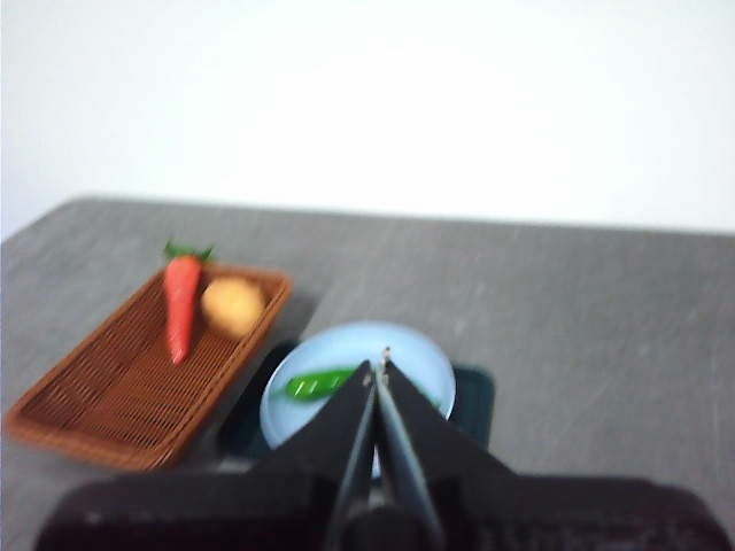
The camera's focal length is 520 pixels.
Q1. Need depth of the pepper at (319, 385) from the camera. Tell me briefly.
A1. Roughly 0.544 meters from the viewpoint.

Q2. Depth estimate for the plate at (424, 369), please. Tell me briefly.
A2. Around 0.567 meters.

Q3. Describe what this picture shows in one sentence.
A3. A dark gripper reaches over a grey table toward a pale round plate with a green pepper on it, next to a brown basket holding a red pepper and a yellowish, rounded item.

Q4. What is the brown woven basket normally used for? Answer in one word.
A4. Storage

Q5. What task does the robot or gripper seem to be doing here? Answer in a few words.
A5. Moving toy vegetables

